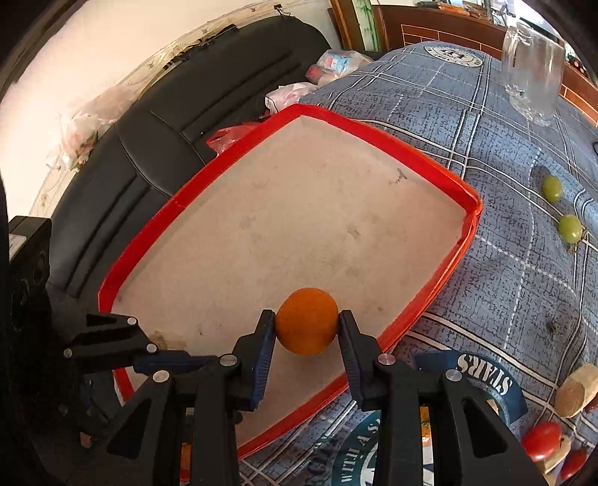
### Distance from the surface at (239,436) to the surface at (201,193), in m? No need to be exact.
About 0.21m.

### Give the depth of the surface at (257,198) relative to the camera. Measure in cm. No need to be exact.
About 19cm.

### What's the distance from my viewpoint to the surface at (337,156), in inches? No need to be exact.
About 8in.

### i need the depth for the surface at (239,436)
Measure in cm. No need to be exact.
About 12cm.

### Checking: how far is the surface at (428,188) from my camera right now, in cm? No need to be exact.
About 15cm.

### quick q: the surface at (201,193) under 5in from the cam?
No.

